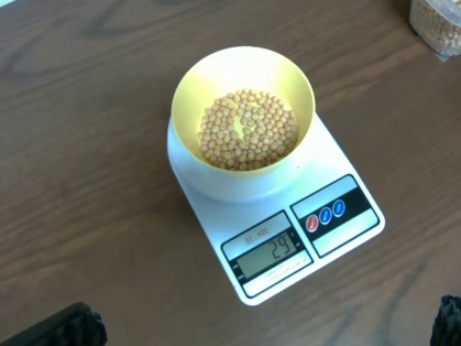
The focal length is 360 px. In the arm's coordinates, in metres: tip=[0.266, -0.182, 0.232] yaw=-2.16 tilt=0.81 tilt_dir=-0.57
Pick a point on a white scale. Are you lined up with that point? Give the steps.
White scale: pixel (280, 235)
Where the gripper would land, going straight down: (273, 327)
Gap right in the picture ≈ 0.006 m
Gap up in the picture ≈ 0.080 m
Picture right, in the arm's axes = (cos(yaw), sin(yaw)) = (cos(-2.16), sin(-2.16)) = (-0.556, -0.831)
Picture up, in the arm's axes = (-sin(yaw), cos(yaw)) = (0.831, -0.556)
Move = gap right × picture right + gap up × picture up = 0.006 × (-0.556, -0.831) + 0.080 × (0.831, -0.556) = (0.063, -0.049) m
Goal = tip + move = (0.266, -0.182) + (0.063, -0.049) = (0.329, -0.231) m
Length of the move = √(0.063² + (-0.049)²) = 0.080 m
Lined up (within 0.02 m)? 0.080 ≥ 0.02, so no
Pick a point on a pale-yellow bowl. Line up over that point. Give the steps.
Pale-yellow bowl: pixel (238, 67)
Where the gripper would land, going straight down: (273, 327)
Gap right in the picture ≈ -0.033 m
Gap up in the picture ≈ 0.224 m
Picture right, in the arm's axes = (cos(yaw), sin(yaw)) = (cos(-2.16), sin(-2.16)) = (-0.556, -0.831)
Picture up, in the arm's axes = (-sin(yaw), cos(yaw)) = (0.831, -0.556)
Move = gap right × picture right + gap up × picture up = -0.033 × (-0.556, -0.831) + 0.224 × (0.831, -0.556) = (0.204, -0.097) m
Goal = tip + move = (0.266, -0.182) + (0.204, -0.097) = (0.470, -0.279) m
Length of the move = √(0.204² + (-0.097)²) = 0.226 m
Already lined up (within 0.02 m)? 0.226 ≥ 0.02, so no
